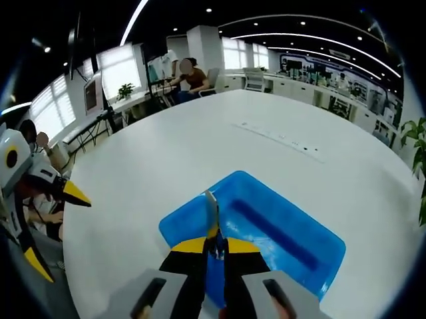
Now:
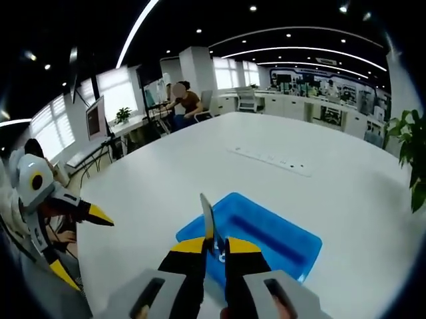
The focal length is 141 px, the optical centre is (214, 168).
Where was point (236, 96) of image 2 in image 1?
[244, 76]
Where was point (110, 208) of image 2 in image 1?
[98, 184]
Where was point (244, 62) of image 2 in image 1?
[254, 45]
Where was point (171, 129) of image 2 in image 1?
[174, 104]
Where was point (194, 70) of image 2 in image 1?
[201, 48]
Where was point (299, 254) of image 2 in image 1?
[313, 256]
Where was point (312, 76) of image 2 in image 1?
[324, 67]
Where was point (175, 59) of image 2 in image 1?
[182, 37]
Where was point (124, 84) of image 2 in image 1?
[128, 60]
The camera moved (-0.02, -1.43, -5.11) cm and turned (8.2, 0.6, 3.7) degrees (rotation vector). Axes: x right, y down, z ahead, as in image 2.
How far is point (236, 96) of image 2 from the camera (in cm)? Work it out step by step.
Same point in image 1: (244, 76)
Lens distortion: too large to triangulate
Estimated depth: about 256.2 cm
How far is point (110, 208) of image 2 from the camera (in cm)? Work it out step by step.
Same point in image 1: (98, 184)
Lens distortion: too large to triangulate
Estimated depth: about 30.5 cm
